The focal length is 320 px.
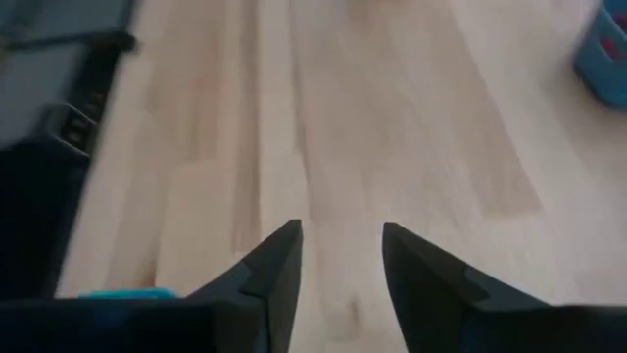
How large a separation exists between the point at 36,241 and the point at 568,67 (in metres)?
0.548

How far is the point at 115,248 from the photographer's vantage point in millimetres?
286

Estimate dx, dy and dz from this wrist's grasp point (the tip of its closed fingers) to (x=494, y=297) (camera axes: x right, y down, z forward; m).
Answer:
(0.023, 0.004, -0.050)

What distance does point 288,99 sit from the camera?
34.1 centimetres

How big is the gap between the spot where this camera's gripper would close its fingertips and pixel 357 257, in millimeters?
157

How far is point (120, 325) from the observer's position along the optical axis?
35 millimetres

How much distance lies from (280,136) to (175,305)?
0.958ft

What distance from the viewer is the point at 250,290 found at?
0.060 metres

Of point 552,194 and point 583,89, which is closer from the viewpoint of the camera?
point 552,194

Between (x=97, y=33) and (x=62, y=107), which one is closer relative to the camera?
(x=62, y=107)

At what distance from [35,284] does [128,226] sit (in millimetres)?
89

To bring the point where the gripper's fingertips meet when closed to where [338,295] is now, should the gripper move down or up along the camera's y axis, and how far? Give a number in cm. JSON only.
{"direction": "down", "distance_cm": 7.2}

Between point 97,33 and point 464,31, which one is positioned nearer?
point 464,31

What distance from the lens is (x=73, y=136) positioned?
12.49 inches

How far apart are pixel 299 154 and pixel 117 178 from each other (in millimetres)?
187

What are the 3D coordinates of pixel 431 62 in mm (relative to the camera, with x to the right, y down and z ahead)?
(126, -126, 342)

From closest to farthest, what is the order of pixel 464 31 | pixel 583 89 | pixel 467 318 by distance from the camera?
pixel 467 318, pixel 583 89, pixel 464 31

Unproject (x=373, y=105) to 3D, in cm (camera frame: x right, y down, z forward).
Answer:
(6.0, -7.6, 32.5)

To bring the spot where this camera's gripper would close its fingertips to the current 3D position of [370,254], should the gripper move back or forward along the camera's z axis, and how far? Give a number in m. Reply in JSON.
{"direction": "forward", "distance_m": 0.149}

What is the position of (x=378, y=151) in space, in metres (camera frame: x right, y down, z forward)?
(0.060, -0.026, 0.300)

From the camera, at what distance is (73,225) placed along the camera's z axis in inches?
11.86

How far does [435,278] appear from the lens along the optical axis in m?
0.069

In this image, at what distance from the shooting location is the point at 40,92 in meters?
0.381

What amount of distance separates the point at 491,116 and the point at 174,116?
328 millimetres

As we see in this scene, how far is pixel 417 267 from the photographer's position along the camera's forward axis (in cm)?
7.7

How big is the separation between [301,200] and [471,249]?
146 millimetres

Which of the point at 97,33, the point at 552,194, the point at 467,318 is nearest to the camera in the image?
the point at 467,318
